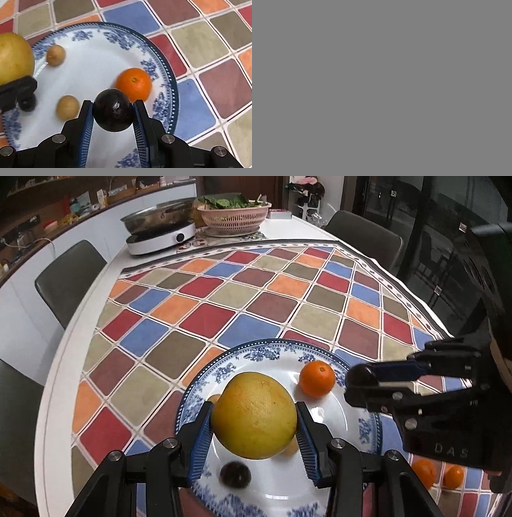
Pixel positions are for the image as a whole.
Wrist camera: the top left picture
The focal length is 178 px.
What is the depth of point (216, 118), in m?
0.176
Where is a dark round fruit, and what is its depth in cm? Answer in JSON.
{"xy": [114, 110], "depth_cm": 10.4}
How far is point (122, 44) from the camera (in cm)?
23.2
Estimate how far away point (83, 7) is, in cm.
29.2
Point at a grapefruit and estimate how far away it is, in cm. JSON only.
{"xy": [7, 59], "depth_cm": 11.4}
